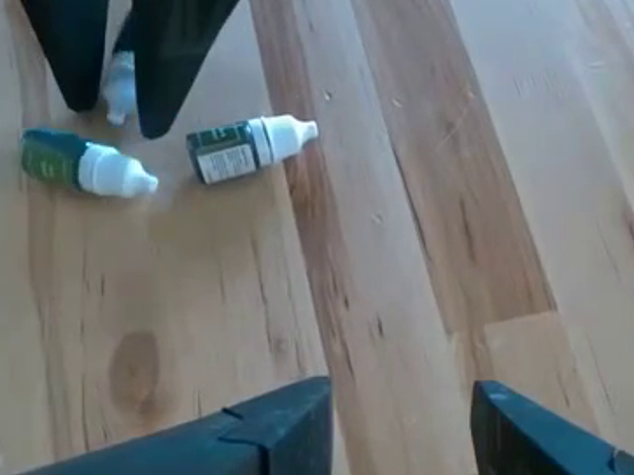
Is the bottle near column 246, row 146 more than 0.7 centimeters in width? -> Yes.
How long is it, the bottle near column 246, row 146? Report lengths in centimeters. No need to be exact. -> Estimated 5 centimeters.
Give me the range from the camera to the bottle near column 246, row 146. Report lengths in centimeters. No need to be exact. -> Roughly 21 centimeters.
